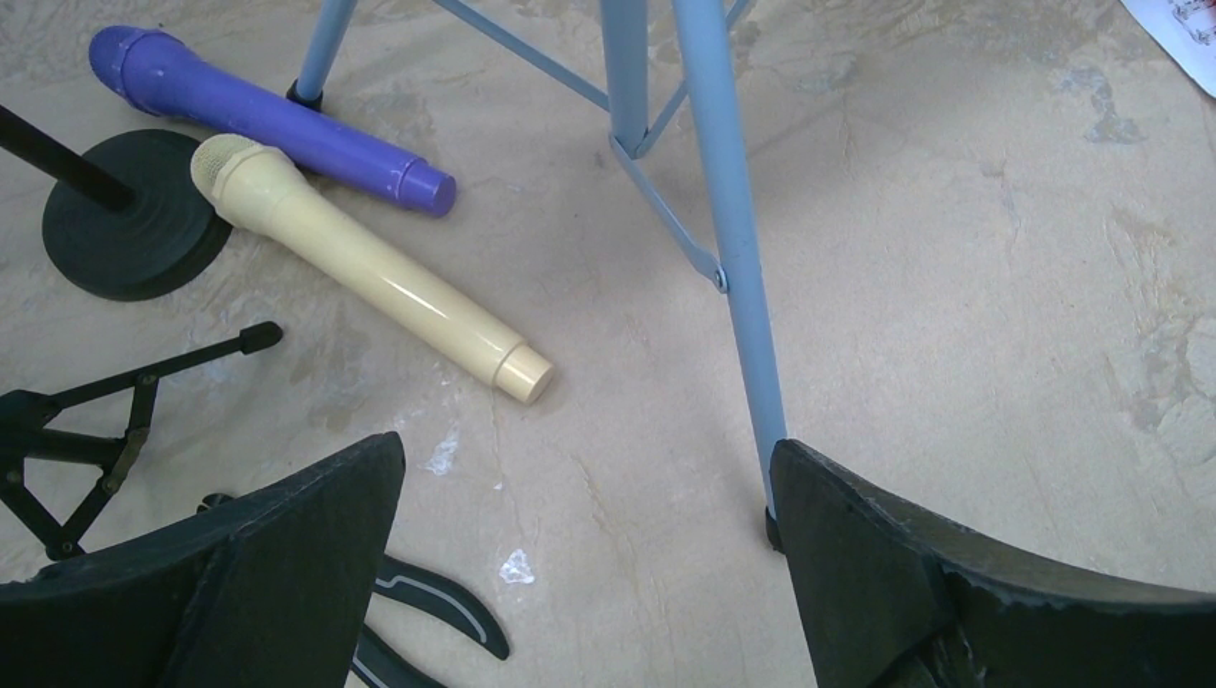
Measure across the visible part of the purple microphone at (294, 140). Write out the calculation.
Real span ≈ 23.1 cm
Opposite edges: (91, 42), (444, 212)
Apparent span = √((444 - 91)² + (212 - 42)²) = 392 px
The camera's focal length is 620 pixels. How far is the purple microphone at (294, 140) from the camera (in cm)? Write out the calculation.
Depth = focal length · real span / apparent span = 620 · 23.1 / 392 = 36.5 cm
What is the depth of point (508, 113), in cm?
38.5
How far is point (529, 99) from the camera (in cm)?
38.7
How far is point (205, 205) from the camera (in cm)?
35.9
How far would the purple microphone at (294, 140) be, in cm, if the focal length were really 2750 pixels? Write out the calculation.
Depth = focal length · real span / apparent span = 2750 · 23.1 / 392 = 162.1 cm
